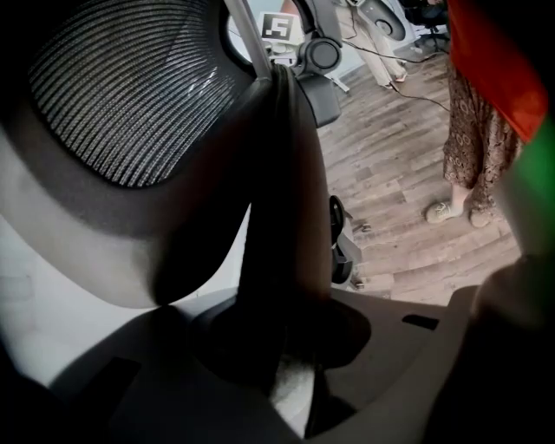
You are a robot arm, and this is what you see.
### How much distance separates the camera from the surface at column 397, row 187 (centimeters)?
68.7

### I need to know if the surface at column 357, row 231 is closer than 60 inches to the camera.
yes

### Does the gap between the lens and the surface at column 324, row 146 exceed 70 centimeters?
yes

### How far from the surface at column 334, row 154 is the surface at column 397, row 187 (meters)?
0.662

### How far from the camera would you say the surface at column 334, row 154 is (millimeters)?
1128

